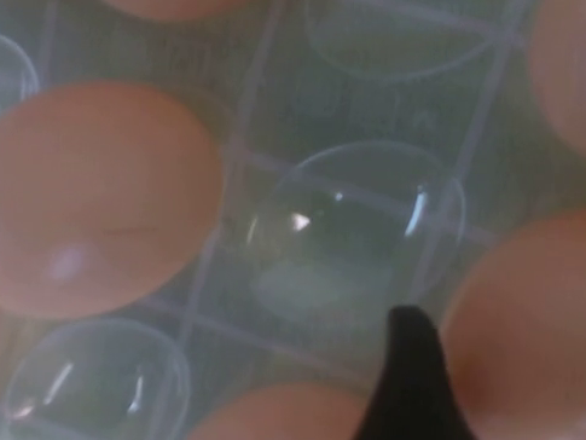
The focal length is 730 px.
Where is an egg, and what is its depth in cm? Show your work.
Location: (83, 197)
Edge pixels: (31, 99), (132, 300)
Span in pixels = sqrt((132 - 31)**2 + (300 - 99)**2) = 225 px
Physical span ~ 4.2 cm
Distance = focal length * physical span / span in pixels = 730 * 4.2 / 225 = 13.6 cm
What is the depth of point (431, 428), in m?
0.077
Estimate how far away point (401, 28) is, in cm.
14.4
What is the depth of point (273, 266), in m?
0.160
